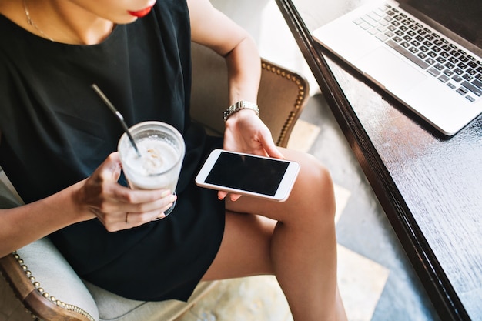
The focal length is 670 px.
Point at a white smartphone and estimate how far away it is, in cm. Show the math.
Position in the image: (248, 175)
Opposite edges: (201, 169), (295, 179)
Apparent size = √((295 - 201)² + (179 - 169)²) = 95 px
Real size ≈ 14.1 cm
Depth = focal length × real size / apparent size = 670 × 14.1 / 95 = 99.4 cm
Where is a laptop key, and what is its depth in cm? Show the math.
Position in the image: (407, 54)
Opposite edges: (387, 41), (426, 67)
Apparent size = √((426 - 387)² + (67 - 41)²) = 47 px
Real size ≈ 7.8 cm
Depth = focal length × real size / apparent size = 670 × 7.8 / 47 = 111.2 cm
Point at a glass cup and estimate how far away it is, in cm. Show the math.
Position in the image: (152, 156)
Opposite edges: (147, 122), (166, 215)
Apparent size = √((166 - 147)² + (215 - 122)²) = 95 px
Real size ≈ 12.5 cm
Depth = focal length × real size / apparent size = 670 × 12.5 / 95 = 88.2 cm
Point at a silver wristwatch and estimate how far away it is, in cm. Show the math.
Position in the image: (240, 107)
Opposite edges: (224, 112), (256, 105)
Apparent size = √((256 - 224)² + (112 - 105)²) = 33 px
Real size ≈ 5.7 cm
Depth = focal length × real size / apparent size = 670 × 5.7 / 33 = 115.7 cm
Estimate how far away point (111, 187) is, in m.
0.87
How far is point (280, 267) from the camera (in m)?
1.09
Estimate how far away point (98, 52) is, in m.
0.96
